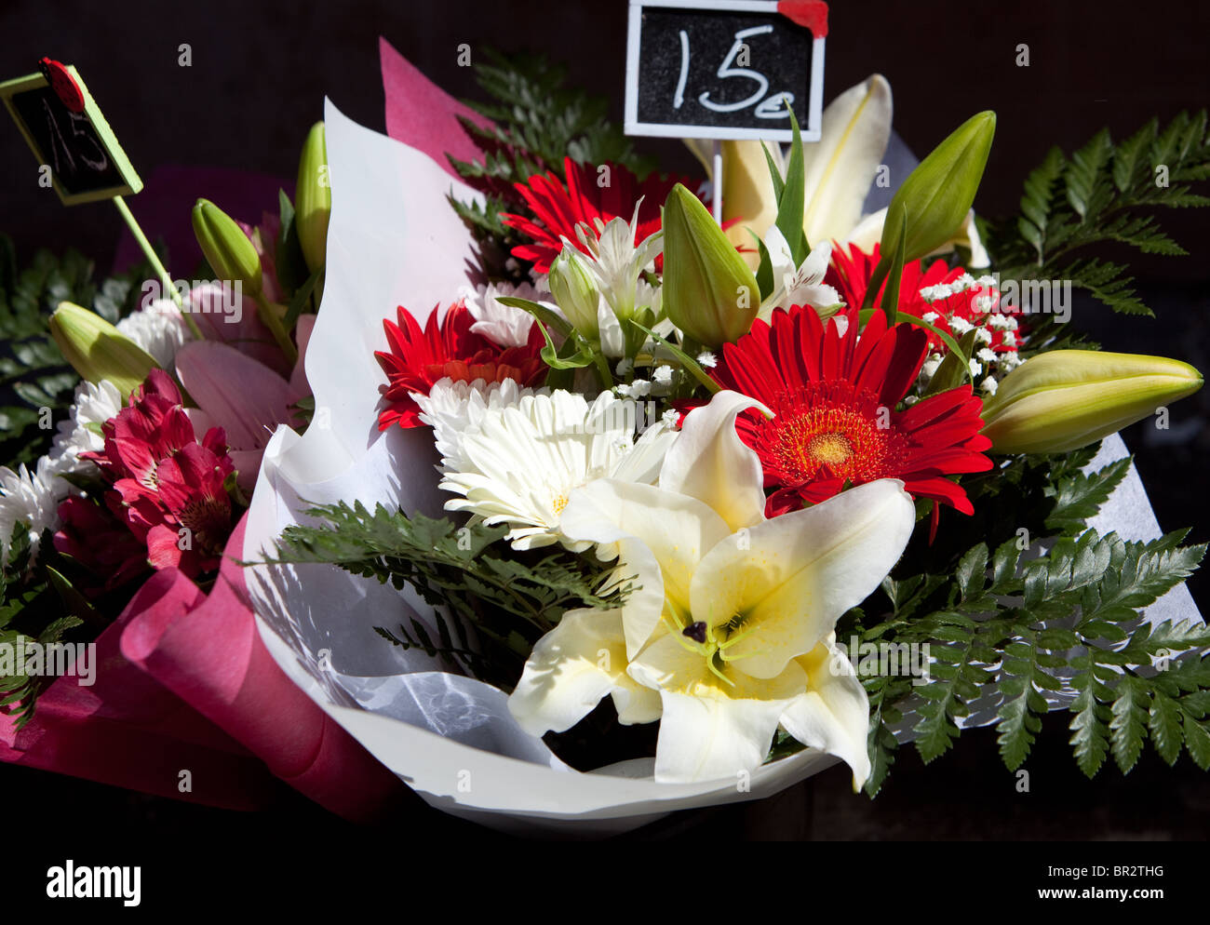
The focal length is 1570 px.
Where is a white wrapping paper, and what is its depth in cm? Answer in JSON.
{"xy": [397, 472], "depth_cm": 67.1}
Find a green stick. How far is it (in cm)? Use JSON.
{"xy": [155, 262], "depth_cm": 72.8}
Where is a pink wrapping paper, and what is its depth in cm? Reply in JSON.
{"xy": [257, 698], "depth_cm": 59.1}
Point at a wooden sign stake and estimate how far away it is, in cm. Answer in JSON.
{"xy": [718, 181], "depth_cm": 75.3}
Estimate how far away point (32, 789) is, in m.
0.776
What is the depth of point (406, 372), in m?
0.675
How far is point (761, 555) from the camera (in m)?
0.596
